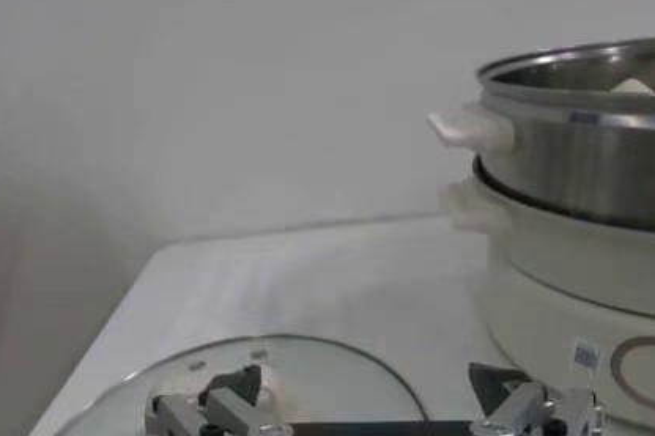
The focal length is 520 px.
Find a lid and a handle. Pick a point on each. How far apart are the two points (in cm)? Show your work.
Lid: pixel (326, 383), depth ≈ 41.2 cm
Handle: pixel (469, 126), depth ≈ 34.5 cm
Gap in the image plane ≈ 21.0 cm
Depth gap = 41.2 - 34.5 = 6.7 cm
Total distance = sqrt(gap in the image plane^2 + depth gap^2) = sqrt(21.0^2 + 6.7^2) = 22.0 cm
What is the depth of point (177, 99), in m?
0.654
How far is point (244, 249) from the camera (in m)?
0.692
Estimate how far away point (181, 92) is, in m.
0.651
